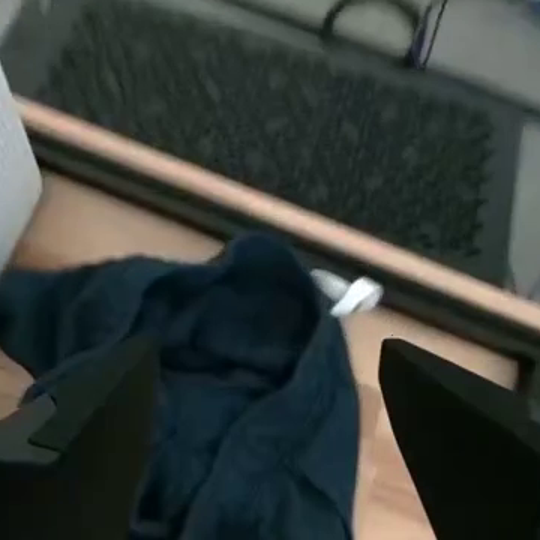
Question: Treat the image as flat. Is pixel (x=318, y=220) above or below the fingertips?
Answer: Pixel (x=318, y=220) appears above the fingertips in the image.

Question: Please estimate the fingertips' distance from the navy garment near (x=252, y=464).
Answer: I'd put it at 16.7 centimeters.

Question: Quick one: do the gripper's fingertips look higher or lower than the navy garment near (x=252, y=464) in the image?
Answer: The gripper's fingertips are higher in the image.

